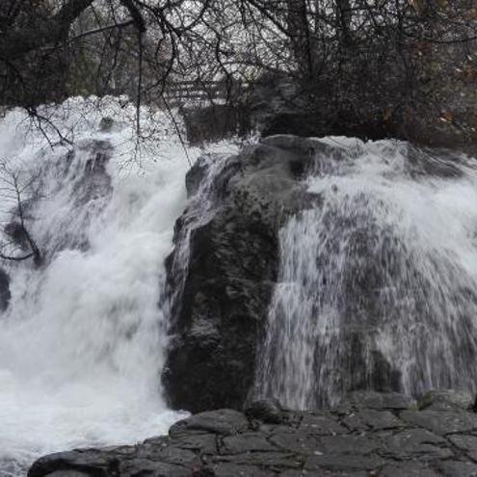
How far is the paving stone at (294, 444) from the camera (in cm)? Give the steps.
Endpoints: (268, 438), (317, 445)
Actual size ≈ 36.7 cm
Apparent size = √((317 − 268)² + (445 − 438)²) = 49 px
Focal length ≈ 720 px
Depth = focal length × actual size / apparent size = 720 × 36.7 / 49 = 539.3 cm
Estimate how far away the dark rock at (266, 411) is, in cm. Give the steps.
Endpoints: (244, 409), (286, 412)
Actual size ≈ 35.7 cm
Apparent size = √((286 − 244)² + (412 − 409)²) = 42 px
Depth = focal length × actual size / apparent size = 720 × 35.7 / 42 = 612.0 cm
